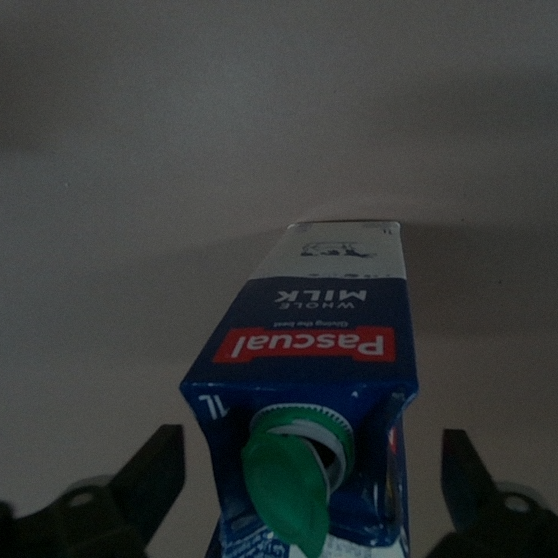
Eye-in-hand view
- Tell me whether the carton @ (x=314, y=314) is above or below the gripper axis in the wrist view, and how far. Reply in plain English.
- The gripper's vertical error to the carton @ (x=314, y=314), expressed in its own frame, is 2.0 inches up.
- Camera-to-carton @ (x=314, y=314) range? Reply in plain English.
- In this image, the depth of the carton @ (x=314, y=314) is roughly 6.4 inches.
